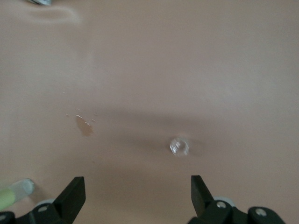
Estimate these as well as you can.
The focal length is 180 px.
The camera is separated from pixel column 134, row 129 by 24 in.
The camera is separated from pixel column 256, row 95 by 20 in.
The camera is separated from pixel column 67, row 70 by 27 in.
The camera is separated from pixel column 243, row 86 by 20 in.
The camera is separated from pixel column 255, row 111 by 20 in.
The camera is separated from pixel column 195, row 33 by 21 in.
